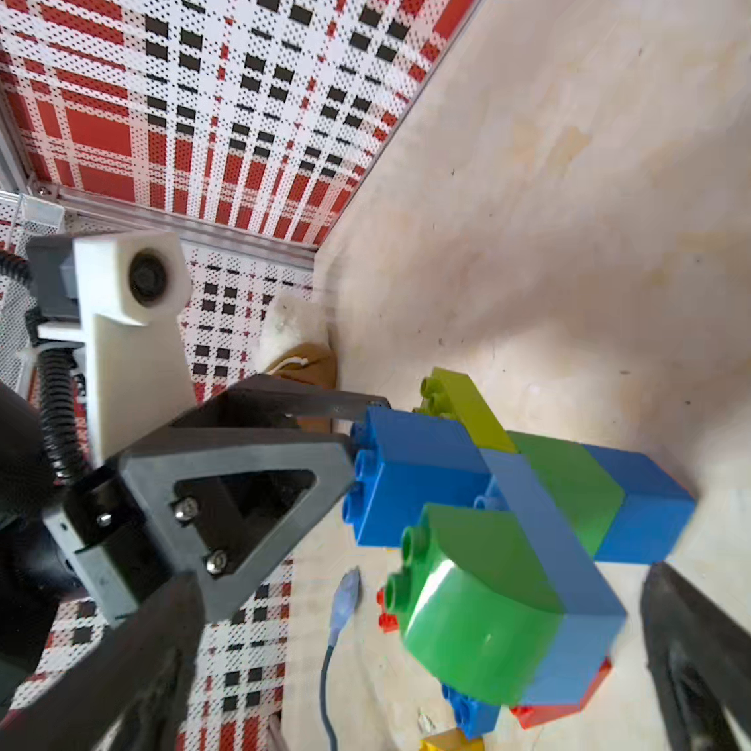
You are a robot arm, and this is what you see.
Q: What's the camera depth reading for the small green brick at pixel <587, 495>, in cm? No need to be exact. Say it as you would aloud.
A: seventeen centimetres
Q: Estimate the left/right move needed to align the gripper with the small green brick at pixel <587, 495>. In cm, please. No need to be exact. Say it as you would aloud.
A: six centimetres right
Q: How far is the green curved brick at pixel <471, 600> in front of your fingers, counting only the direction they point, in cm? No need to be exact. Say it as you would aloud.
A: one centimetre
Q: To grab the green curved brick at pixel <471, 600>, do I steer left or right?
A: right
